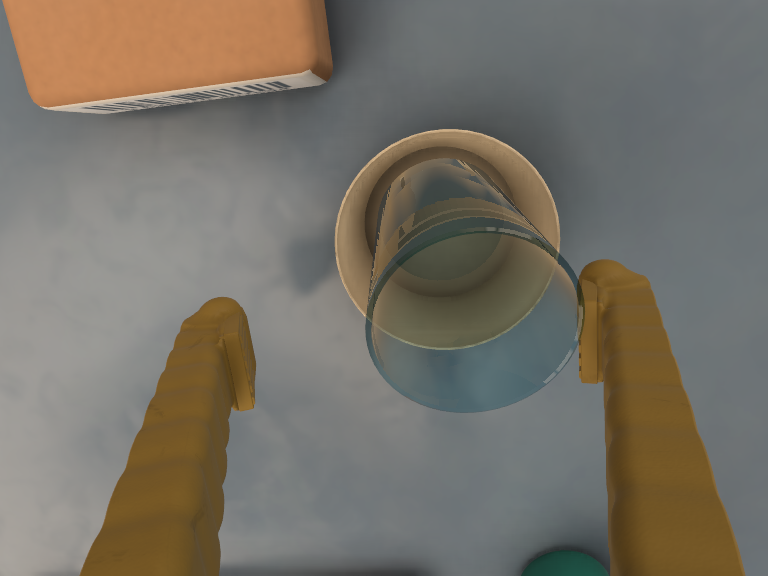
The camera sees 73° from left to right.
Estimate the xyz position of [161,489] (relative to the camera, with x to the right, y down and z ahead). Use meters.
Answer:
(-0.046, 0.042, 0.109)

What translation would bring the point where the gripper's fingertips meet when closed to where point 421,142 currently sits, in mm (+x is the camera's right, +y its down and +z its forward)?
(6, -82, 9)

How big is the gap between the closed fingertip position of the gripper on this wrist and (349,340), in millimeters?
83

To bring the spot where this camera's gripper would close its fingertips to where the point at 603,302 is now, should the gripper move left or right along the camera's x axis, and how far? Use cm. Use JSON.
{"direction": "right", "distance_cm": 6.7}

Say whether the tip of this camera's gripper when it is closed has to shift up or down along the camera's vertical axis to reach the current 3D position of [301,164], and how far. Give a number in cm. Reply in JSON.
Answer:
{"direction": "up", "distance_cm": 8.1}

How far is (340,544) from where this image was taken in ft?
1.145

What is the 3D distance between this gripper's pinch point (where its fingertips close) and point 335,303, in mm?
80

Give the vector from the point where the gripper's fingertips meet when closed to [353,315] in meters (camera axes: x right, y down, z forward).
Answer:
(-0.029, 0.001, 0.070)

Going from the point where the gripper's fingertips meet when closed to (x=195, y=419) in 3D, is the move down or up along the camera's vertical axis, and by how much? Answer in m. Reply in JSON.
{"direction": "down", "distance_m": 0.020}

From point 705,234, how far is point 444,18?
0.580 ft

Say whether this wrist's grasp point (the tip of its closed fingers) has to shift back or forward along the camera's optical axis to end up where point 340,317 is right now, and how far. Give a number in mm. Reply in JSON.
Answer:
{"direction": "forward", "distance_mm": 71}

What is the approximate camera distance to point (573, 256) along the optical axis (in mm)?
286

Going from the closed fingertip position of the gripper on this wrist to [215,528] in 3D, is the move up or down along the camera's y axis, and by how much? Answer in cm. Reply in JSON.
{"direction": "down", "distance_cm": 4.1}

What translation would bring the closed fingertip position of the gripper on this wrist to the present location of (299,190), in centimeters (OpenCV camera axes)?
(-5.8, -6.8, 5.2)

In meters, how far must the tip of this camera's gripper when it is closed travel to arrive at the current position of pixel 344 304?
0.077

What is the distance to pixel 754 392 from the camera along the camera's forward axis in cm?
30.2

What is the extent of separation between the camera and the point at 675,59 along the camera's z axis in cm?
25.6

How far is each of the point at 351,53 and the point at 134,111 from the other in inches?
4.71

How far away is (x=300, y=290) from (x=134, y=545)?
0.212m

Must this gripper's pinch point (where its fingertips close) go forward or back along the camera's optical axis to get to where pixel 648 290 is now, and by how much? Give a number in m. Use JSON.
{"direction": "back", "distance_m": 0.041}
